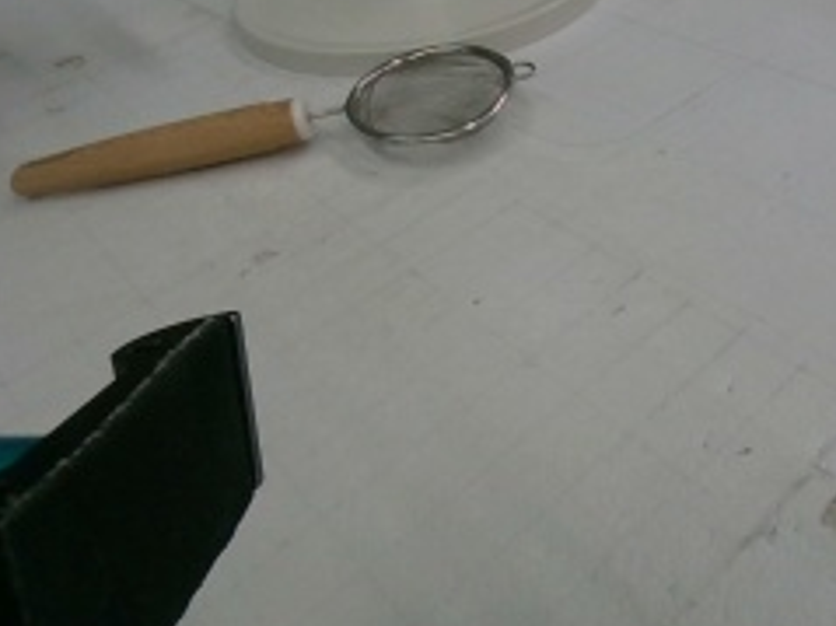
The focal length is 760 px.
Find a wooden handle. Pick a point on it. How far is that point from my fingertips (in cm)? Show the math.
Where the fingertips would meet: pixel (590, 351), depth ≈ 11.2 cm
Wooden handle: pixel (260, 127), depth ≈ 30.2 cm
Forward = object depth − fingertip depth = 30.2 − 11.2 = 19.0 cm
Right of the fingertips ≈ -11.6 cm
Down from the fingertips ≈ -7.8 cm
Straight-line distance = √(forward² + right² + down²) = √(19.0² + (-11.6)² + (-7.8)²) = 23.6 cm
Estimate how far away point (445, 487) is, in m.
0.192
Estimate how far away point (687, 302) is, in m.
0.227
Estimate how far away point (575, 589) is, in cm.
16.9
